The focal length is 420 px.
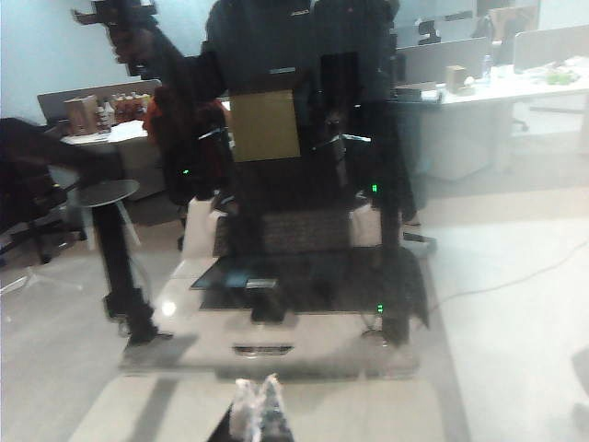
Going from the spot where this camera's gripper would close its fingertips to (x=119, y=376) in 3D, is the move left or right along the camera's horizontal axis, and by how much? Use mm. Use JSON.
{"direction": "left", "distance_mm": 413}

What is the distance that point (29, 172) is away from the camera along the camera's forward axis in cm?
307.2

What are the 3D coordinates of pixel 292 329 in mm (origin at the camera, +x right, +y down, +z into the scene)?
(-18, 263, 1006)

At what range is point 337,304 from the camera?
3.464 ft

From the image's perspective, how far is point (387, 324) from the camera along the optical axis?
3.097 ft

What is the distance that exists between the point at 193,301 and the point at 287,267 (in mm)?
275

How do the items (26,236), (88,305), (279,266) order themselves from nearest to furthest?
1. (279,266)
2. (88,305)
3. (26,236)

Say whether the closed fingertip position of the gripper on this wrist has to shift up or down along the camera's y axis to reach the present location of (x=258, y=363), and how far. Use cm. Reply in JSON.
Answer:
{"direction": "down", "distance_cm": 28.1}

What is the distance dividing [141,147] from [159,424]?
3115 millimetres

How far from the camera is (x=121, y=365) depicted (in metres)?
0.998

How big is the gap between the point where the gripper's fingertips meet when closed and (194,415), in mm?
863

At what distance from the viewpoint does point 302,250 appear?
1.282 metres

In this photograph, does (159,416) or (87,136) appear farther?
(87,136)

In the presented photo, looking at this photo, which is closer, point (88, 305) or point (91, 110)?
point (88, 305)

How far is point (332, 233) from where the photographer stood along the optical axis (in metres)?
1.293

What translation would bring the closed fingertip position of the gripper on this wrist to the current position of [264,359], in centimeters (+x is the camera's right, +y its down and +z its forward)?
(-6.9, 27.4, 83.6)

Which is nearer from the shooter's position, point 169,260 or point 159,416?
point 159,416

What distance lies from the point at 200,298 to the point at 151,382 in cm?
26.8

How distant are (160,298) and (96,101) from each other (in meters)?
3.197

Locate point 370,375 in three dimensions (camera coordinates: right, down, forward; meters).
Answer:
(0.149, 0.329, 0.889)

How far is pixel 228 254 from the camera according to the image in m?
1.326

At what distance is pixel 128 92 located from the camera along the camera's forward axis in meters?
3.812

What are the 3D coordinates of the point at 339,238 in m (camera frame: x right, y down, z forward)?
(0.120, 0.059, 1.280)

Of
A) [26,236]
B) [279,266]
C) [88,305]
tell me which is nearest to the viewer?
[279,266]

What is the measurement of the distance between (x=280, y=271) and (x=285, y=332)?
0.213 meters

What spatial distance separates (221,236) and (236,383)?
55.4 cm

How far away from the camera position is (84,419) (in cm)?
88.0
